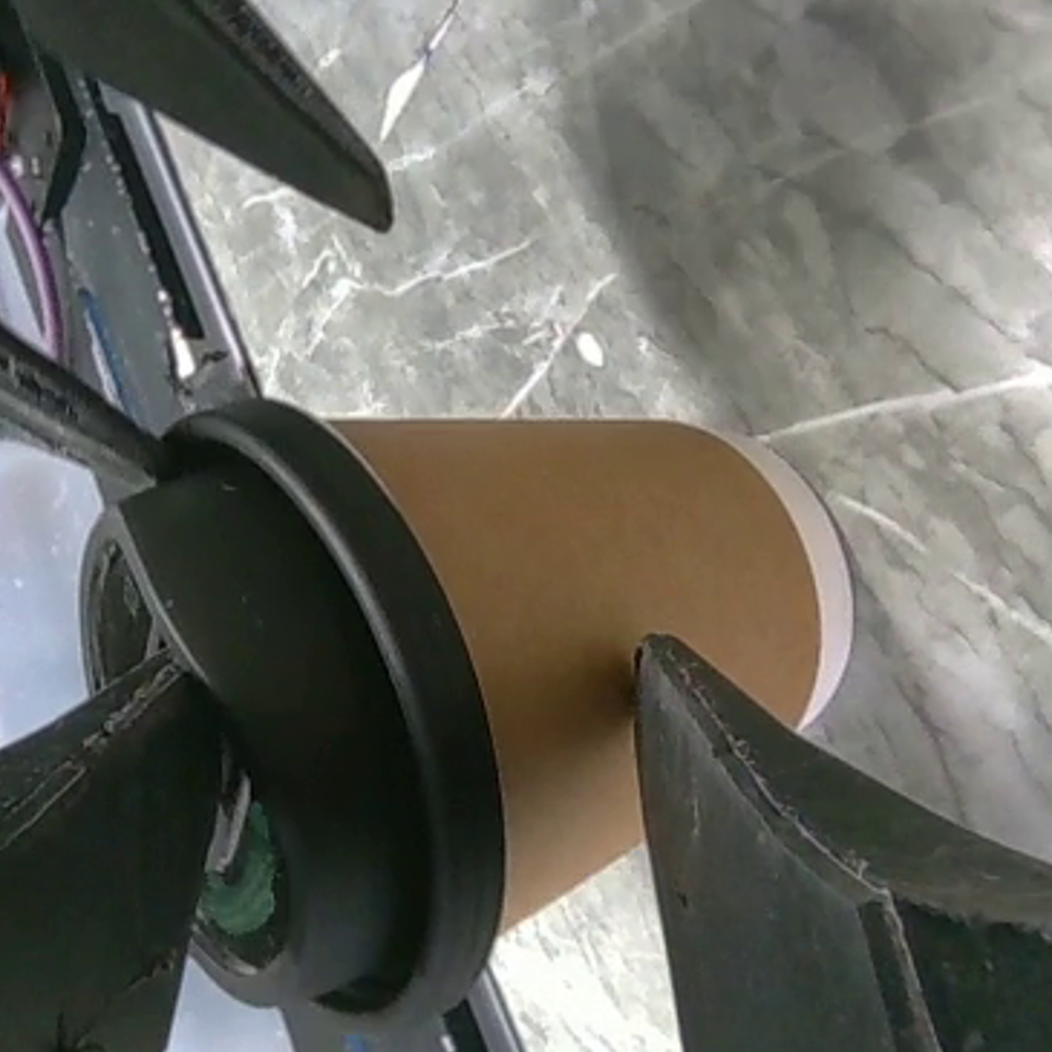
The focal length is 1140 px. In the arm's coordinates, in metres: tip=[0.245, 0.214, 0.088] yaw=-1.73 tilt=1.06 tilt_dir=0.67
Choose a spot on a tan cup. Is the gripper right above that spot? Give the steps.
Tan cup: at (577, 540)
Spot straight below the gripper: (814, 559)
Error right in the picture ≈ 0.006 m, after correcting for the viewing angle (in raw pixels, the point is left of the landing spot)
Error up in the picture ≈ 0.014 m
Picture right, in the arm's axes = (cos(yaw), sin(yaw)) = (cos(-1.73), sin(-1.73)) = (-0.159, -0.987)
Picture up, in the arm's axes = (-sin(yaw), cos(yaw)) = (0.987, -0.159)
Move = error right × picture right + error up × picture up = 0.006 × (-0.159, -0.987) + 0.014 × (0.987, -0.159) = (0.013, -0.008) m
Target = tip + move = (0.245, 0.214) + (0.013, -0.008) = (0.258, 0.206) m
Distance to move = √(0.013² + (-0.008)²) = 0.015 m
Lined up (within 0.02 m)? 0.015 < 0.02, so yes
